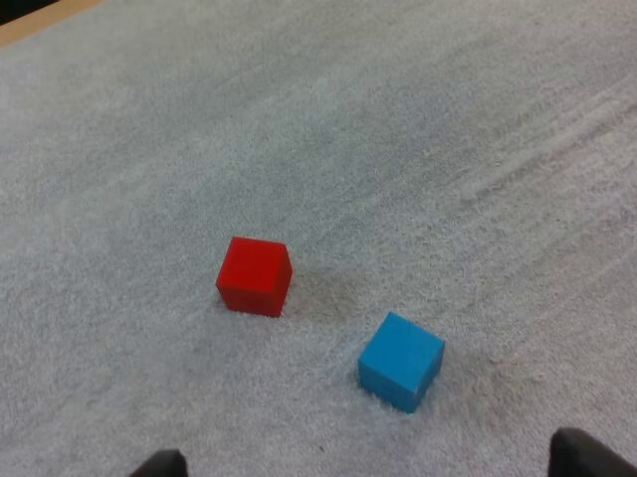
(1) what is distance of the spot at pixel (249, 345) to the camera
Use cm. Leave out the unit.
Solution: 35.1
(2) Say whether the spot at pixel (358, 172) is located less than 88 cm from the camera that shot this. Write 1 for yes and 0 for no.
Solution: 1
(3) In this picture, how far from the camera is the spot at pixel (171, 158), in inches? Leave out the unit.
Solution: 16.3
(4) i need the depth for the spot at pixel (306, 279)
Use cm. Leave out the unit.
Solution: 37.2
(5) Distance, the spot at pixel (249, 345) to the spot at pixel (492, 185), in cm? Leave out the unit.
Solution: 19.9
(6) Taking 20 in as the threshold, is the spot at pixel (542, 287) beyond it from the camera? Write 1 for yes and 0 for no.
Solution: 0
